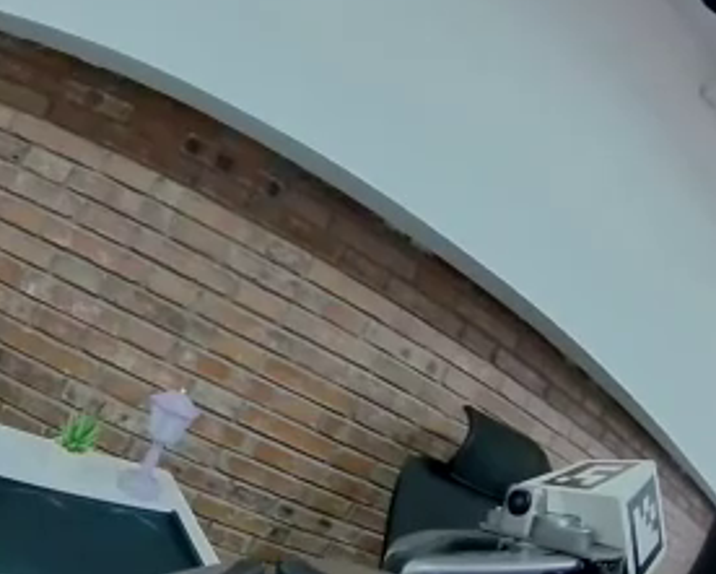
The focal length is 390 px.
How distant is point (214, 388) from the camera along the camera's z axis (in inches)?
29.40

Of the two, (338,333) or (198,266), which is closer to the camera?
(198,266)

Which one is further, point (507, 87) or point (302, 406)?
point (507, 87)

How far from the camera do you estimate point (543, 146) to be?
37.71 inches

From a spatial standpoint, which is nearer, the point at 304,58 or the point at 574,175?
the point at 304,58

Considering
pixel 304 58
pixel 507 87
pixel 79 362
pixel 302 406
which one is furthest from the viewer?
pixel 507 87

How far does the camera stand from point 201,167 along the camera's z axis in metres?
0.77

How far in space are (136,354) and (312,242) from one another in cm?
44.0

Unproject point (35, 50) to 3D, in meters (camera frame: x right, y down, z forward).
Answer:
(-0.650, -0.563, 0.637)

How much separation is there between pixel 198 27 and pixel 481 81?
0.61 meters

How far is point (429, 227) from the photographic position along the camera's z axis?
82.0cm

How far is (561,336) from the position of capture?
988 mm

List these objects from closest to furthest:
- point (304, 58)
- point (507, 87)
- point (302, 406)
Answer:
point (304, 58) < point (302, 406) < point (507, 87)

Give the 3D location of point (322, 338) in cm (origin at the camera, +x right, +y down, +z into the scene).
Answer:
(-7.4, 11.1, 84.7)

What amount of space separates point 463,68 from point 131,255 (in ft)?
2.69

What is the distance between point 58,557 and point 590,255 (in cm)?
120.6

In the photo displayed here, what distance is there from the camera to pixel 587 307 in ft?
3.29

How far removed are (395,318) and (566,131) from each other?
66.4 centimetres

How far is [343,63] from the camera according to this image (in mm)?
761

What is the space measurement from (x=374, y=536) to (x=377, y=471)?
0.607 ft

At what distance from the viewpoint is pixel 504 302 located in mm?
972

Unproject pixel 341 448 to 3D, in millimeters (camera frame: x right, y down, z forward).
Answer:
(-29, 366, 850)

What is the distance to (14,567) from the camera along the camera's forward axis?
0.558 feet
